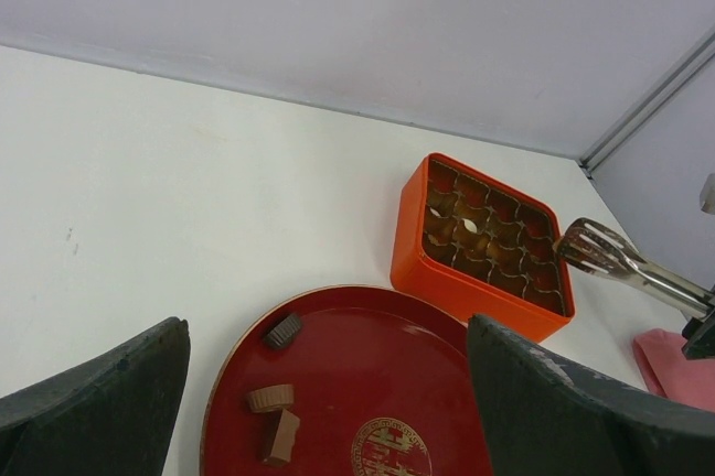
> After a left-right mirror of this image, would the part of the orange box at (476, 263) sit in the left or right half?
left
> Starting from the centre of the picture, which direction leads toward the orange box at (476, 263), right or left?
right
